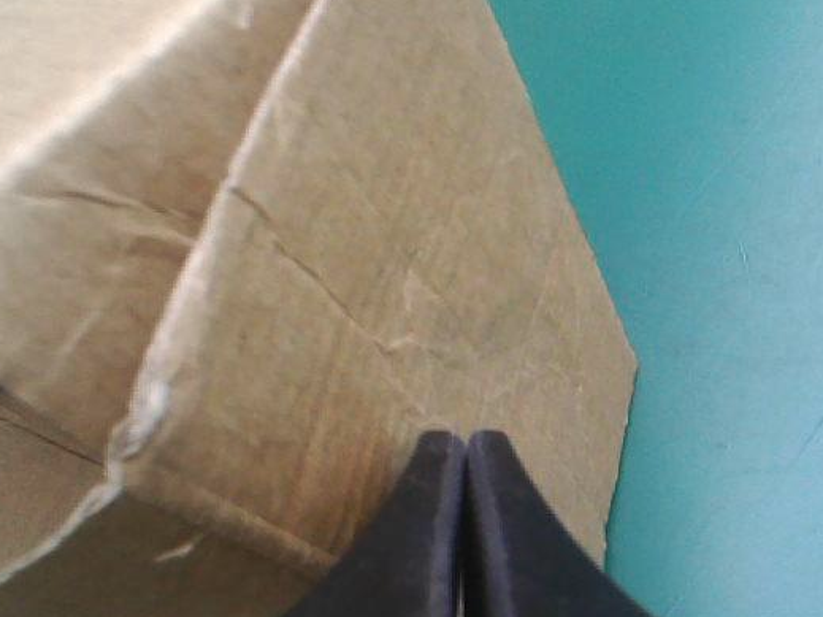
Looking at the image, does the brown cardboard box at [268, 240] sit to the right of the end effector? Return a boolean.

False

